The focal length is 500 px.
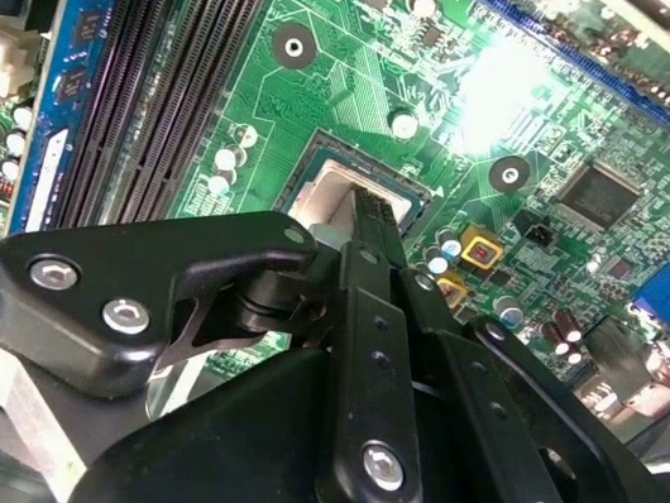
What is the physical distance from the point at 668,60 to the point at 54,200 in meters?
0.156

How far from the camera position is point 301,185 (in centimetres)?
15.5

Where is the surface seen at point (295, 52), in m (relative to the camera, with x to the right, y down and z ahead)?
(-0.011, -0.055, 0.139)

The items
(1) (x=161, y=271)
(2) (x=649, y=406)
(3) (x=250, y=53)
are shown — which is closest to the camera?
(1) (x=161, y=271)

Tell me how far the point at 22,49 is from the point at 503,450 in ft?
0.474

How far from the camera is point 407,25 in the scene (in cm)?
13.5

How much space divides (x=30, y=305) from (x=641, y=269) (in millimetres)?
182

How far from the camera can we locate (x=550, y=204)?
16.2 cm

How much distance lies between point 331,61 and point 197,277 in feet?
0.260

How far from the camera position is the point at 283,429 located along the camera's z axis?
0.070 meters

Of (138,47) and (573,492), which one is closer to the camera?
(573,492)

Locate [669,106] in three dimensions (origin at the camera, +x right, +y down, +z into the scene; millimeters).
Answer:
(72, -31, 108)

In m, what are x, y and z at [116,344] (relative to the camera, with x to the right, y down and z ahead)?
(-0.030, 0.013, 0.067)

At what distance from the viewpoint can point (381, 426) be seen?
0.071 meters

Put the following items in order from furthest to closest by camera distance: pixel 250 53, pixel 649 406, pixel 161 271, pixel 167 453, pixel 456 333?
pixel 649 406, pixel 250 53, pixel 456 333, pixel 161 271, pixel 167 453

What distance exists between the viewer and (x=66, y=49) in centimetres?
11.2

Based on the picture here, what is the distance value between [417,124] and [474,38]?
2.7 centimetres

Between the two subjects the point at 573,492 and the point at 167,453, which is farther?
the point at 573,492

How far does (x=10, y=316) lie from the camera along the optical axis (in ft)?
0.220

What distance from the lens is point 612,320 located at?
0.182m

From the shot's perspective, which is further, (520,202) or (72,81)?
(520,202)

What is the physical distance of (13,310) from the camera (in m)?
0.066

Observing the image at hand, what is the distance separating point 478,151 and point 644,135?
0.049m
